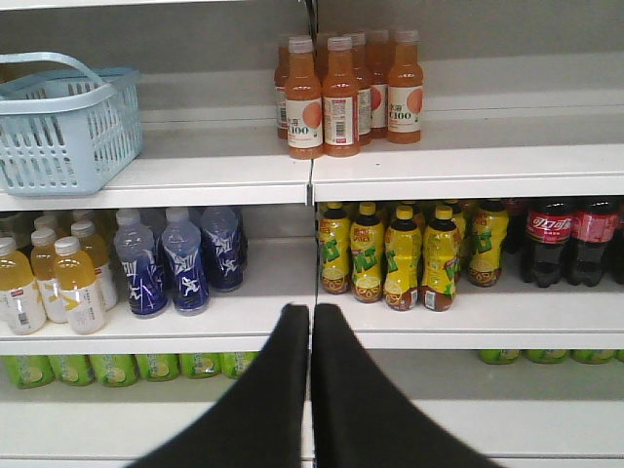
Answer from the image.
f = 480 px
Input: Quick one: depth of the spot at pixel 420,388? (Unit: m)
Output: About 1.069 m.
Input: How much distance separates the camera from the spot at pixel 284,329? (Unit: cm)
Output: I'd estimate 10.3 cm.
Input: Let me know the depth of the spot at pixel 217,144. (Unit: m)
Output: About 0.952 m from the camera.
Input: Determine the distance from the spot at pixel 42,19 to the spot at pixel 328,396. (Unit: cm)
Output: ~115.3 cm
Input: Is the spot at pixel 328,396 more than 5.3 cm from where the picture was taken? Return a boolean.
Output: true
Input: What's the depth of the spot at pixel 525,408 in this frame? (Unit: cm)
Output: 101.1 cm from the camera.
